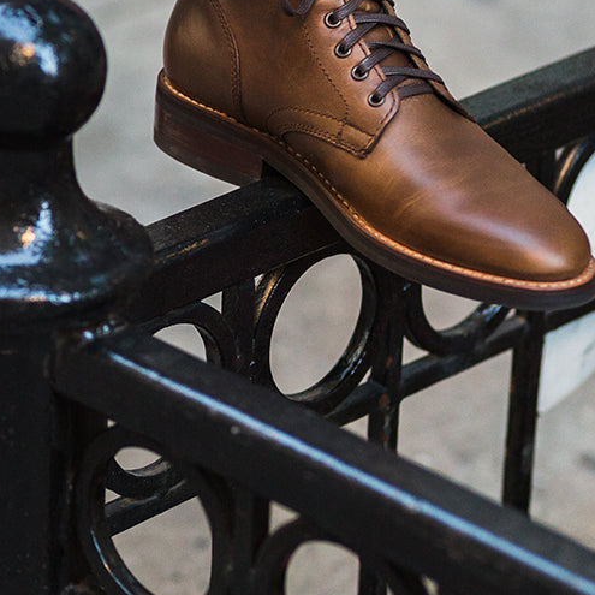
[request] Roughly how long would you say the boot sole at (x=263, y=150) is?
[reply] 28 cm
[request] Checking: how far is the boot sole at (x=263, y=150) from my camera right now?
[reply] 163 cm
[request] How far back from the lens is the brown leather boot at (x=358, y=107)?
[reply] 157 cm
